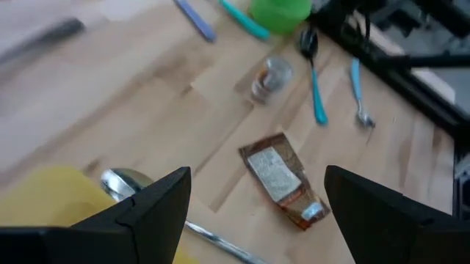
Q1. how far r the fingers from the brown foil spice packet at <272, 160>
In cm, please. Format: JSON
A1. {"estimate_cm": 20.3}

